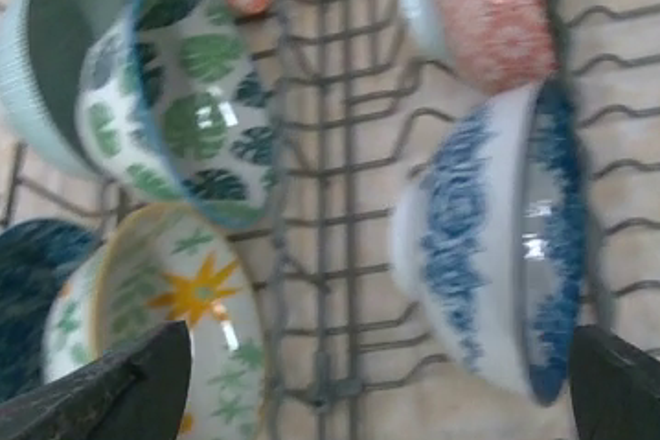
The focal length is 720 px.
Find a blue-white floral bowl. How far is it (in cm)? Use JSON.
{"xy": [489, 227], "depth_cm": 21.6}
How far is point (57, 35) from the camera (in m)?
0.337
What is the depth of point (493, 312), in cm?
21.9
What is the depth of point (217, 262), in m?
0.342
